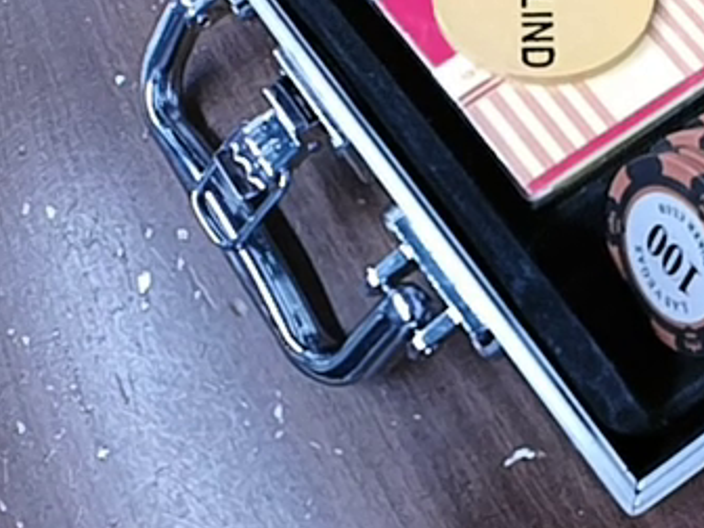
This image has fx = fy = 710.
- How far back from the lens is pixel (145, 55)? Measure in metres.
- Looks like 0.177 m.
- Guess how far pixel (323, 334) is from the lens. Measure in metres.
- The camera is 0.155 m from pixel (323, 334).
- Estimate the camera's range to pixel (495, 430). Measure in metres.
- It's roughly 0.148 m from the lens.
